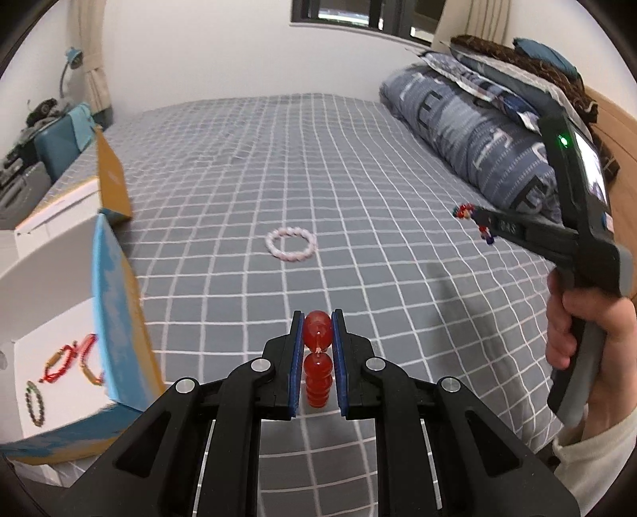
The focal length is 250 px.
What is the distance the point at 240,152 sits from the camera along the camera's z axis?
23.95 inches

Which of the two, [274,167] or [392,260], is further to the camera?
[274,167]

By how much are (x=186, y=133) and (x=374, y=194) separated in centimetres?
71.8

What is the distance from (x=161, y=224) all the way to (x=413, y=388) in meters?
0.451

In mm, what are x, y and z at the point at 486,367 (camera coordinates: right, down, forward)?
(218, 136, 237)

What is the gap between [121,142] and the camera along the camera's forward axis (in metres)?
0.670

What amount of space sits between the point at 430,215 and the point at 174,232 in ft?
1.580

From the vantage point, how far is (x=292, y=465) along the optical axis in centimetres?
16.1

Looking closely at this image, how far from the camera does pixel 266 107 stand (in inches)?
33.91

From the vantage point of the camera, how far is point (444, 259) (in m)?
0.365

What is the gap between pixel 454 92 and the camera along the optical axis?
58.1 cm

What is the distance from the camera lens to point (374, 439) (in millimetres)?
184

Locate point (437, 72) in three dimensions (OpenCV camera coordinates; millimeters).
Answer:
(480, -750, 666)

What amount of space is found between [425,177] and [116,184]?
70.9 centimetres

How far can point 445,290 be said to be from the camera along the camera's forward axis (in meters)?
0.320

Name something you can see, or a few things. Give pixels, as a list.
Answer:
- open white box (60,350)
- red bead bracelet (317,360)
- pink bead bracelet (292,247)
- wooden headboard (613,131)

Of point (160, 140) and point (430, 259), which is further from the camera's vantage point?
point (160, 140)

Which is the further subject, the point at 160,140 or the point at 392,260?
the point at 160,140
